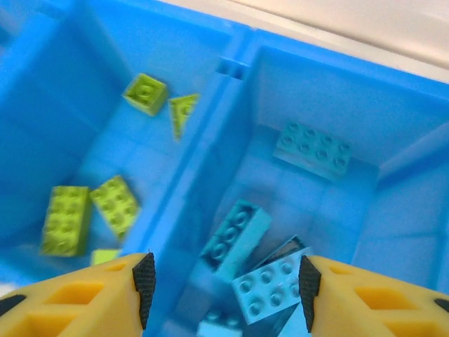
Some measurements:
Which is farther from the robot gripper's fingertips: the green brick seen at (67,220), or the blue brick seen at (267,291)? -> the green brick
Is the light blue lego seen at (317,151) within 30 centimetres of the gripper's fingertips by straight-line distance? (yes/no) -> yes
